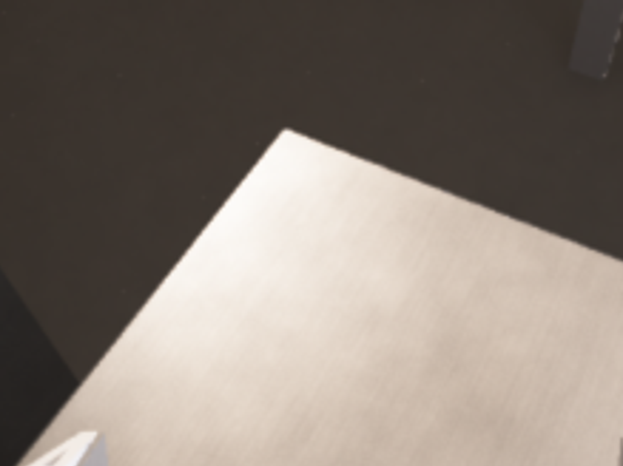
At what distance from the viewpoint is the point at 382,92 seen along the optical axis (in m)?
1.540

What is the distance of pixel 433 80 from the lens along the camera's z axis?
154.8 cm

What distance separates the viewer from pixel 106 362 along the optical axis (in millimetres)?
263

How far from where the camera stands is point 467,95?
4.988ft
